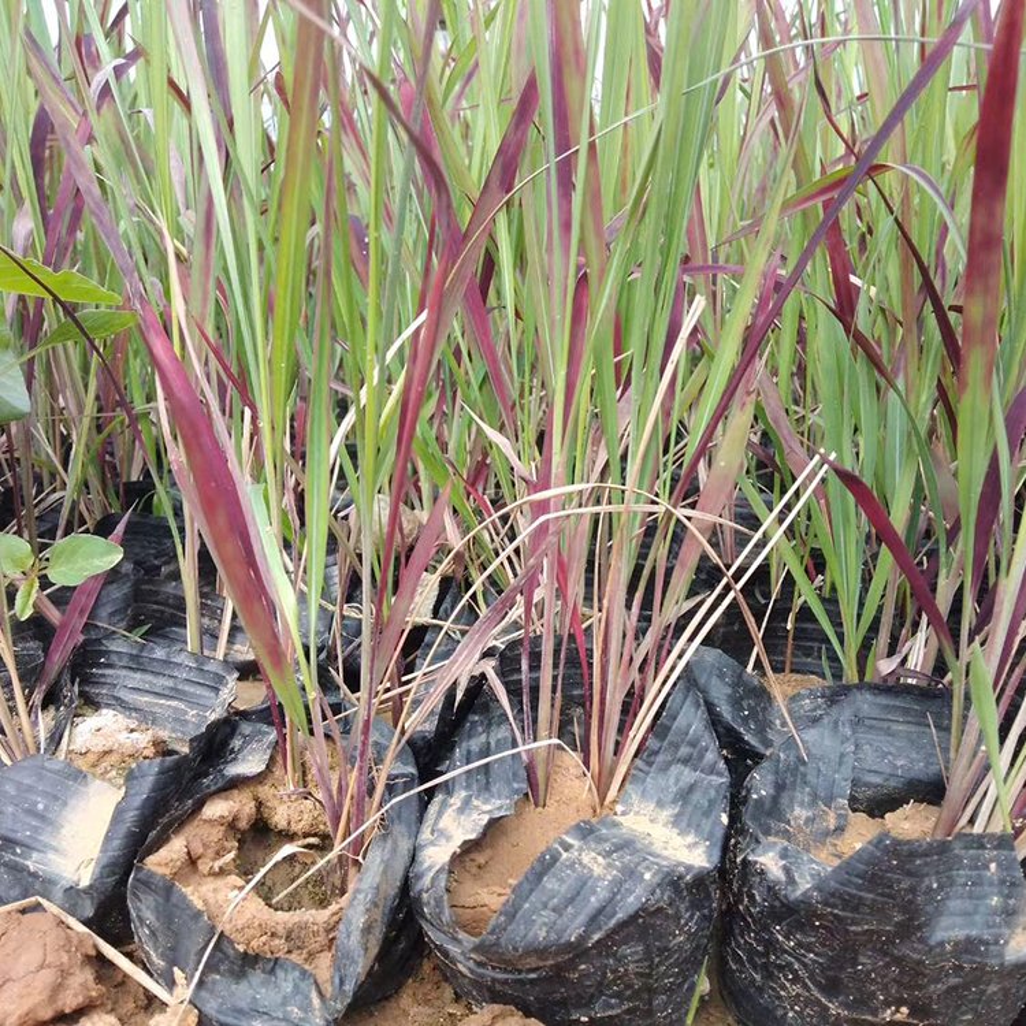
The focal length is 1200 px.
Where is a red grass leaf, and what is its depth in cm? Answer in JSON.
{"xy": [895, 549], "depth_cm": 44.3}
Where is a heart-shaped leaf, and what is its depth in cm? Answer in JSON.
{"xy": [81, 558], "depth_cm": 51.4}
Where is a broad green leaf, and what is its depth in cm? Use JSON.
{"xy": [92, 326], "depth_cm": 48.9}
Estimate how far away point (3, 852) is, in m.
0.489
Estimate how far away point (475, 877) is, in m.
0.469
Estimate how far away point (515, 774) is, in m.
0.501
